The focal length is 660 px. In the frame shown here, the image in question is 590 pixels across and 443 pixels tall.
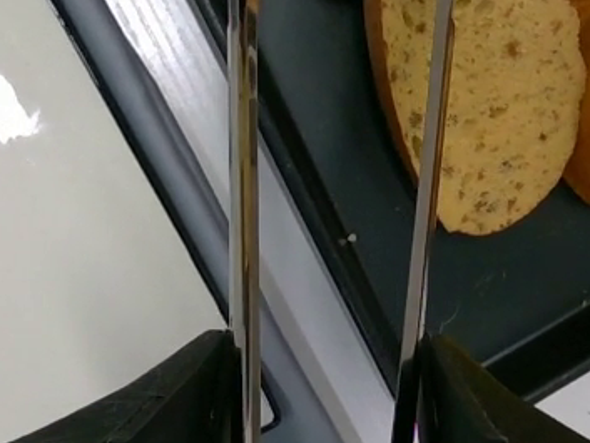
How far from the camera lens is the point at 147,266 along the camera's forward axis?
0.791 ft

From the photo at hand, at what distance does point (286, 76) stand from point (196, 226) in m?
0.066

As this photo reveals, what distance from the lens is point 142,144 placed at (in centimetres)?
23.8

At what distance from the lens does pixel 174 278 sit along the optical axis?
0.797 ft

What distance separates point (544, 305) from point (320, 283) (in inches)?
4.14

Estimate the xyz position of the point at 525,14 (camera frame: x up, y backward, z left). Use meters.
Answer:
(0.071, -0.223, -0.079)

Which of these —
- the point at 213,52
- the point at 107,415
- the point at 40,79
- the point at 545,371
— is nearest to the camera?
the point at 107,415

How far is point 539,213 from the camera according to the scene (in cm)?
28.1

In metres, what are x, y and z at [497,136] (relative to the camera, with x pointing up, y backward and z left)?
(0.031, -0.239, -0.075)

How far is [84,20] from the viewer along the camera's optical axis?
228 millimetres

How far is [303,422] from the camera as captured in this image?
0.864ft

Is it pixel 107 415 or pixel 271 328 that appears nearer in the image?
pixel 107 415

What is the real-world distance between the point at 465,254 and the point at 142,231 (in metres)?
0.133

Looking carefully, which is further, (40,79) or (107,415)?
(40,79)

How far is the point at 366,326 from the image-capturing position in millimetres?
262

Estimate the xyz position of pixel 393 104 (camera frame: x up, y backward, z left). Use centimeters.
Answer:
(4.0, -22.7, -3.4)

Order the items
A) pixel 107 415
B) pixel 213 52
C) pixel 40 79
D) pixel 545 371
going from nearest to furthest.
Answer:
1. pixel 107 415
2. pixel 40 79
3. pixel 213 52
4. pixel 545 371

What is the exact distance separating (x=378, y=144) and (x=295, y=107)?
0.120 ft

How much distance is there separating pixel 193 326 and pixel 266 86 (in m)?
0.094

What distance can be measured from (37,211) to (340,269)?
0.368ft

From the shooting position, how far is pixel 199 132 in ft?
0.827

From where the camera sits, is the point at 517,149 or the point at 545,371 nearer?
the point at 517,149

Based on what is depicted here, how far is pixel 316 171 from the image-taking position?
0.261m
